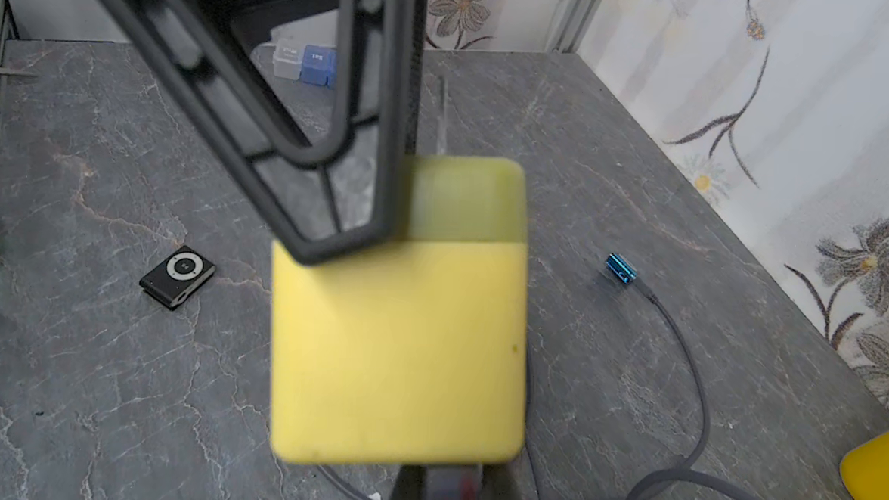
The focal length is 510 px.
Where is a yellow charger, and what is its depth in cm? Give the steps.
Position in the image: (398, 328)
Edges: (272, 309), (525, 311)
Apparent size = √((525 − 272)² + (311 − 309)²) = 253 px
Real size ≈ 3.6 cm
Distance = focal length × real size ÷ apparent size = 510 × 3.6 ÷ 253 = 7.3 cm
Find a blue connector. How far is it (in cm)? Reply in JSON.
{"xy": [619, 265], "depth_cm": 49.8}
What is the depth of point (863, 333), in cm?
55.2
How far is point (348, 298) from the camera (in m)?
0.071
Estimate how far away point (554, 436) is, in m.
0.385
